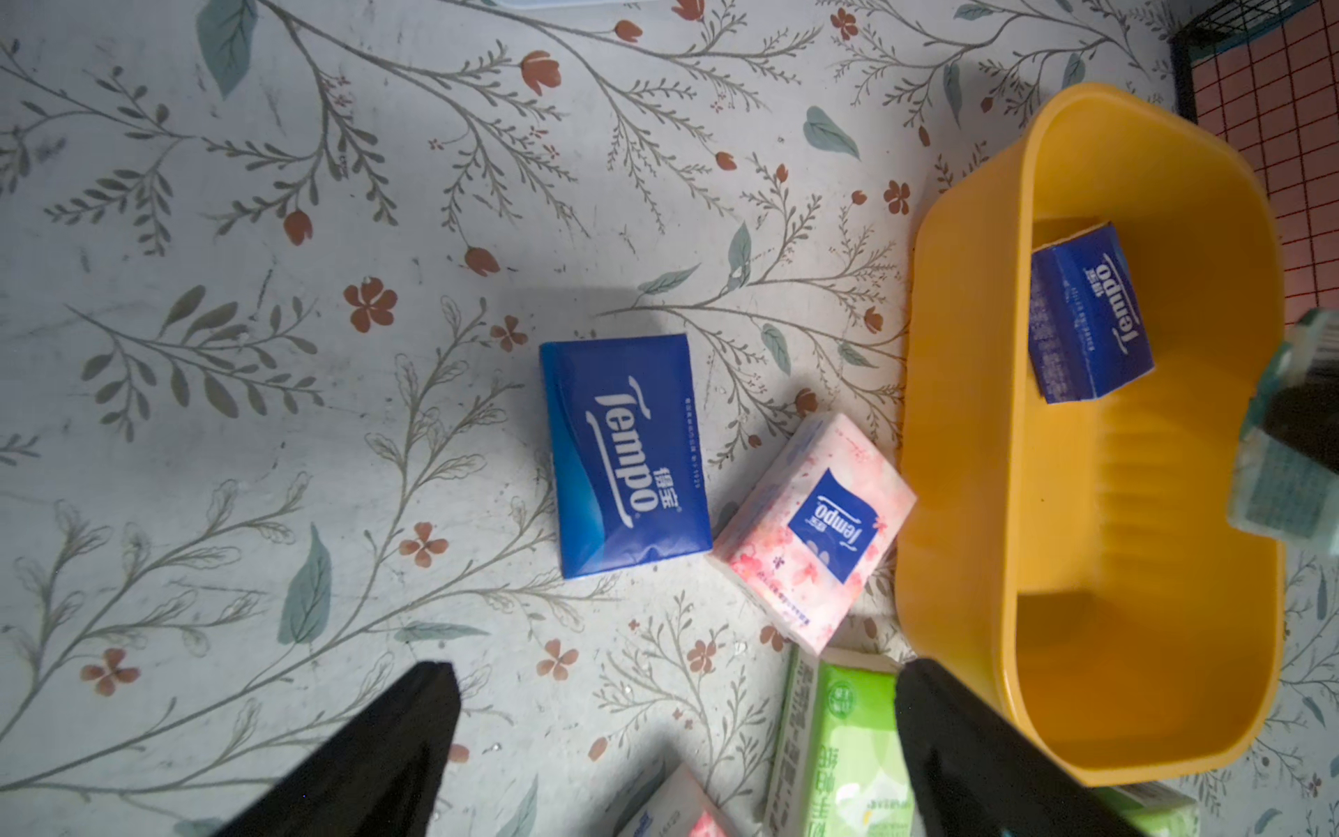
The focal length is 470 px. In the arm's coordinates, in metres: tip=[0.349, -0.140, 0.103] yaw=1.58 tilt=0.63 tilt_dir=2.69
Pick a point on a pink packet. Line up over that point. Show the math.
Pink packet: pixel (811, 533)
Going straight down, the gripper lands at: (596, 579)
Offset right in the image ≈ 0.076 m
Offset up in the image ≈ 0.017 m
Image right, in the arm's axes = (cos(yaw), sin(yaw)) = (cos(1.58), sin(1.58)) = (-0.009, 1.000)
Image up, in the arm's axes = (-sin(yaw), cos(yaw)) = (-1.000, -0.009)
Move = offset right * image right + offset up * image up = 0.076 * (-0.009, 1.000) + 0.017 * (-1.000, -0.009) = (-0.018, 0.076) m
New position = tip + move = (0.349, -0.140) + (-0.018, 0.076) = (0.331, -0.064) m
Length of the move = sqrt((-0.018)^2 + 0.076^2) = 0.078 m
Lined up before the move (within 0.02 m)? 0.078 >= 0.02, so no
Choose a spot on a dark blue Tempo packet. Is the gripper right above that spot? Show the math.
Dark blue Tempo packet: pixel (634, 518)
Going straight down, the gripper lands at: (596, 579)
Offset right in the image ≈ 0.008 m
Offset up in the image ≈ 0.024 m
Image right, in the arm's axes = (cos(yaw), sin(yaw)) = (cos(1.58), sin(1.58)) = (-0.009, 1.000)
Image up, in the arm's axes = (-sin(yaw), cos(yaw)) = (-1.000, -0.009)
Move = offset right * image right + offset up * image up = 0.008 * (-0.009, 1.000) + 0.024 * (-1.000, -0.009) = (-0.024, 0.008) m
New position = tip + move = (0.349, -0.140) + (-0.024, 0.008) = (0.325, -0.132) m
Length of the move = sqrt((-0.024)^2 + 0.008^2) = 0.025 m
Lined up (within 0.02 m)? 0.025 >= 0.02, so no
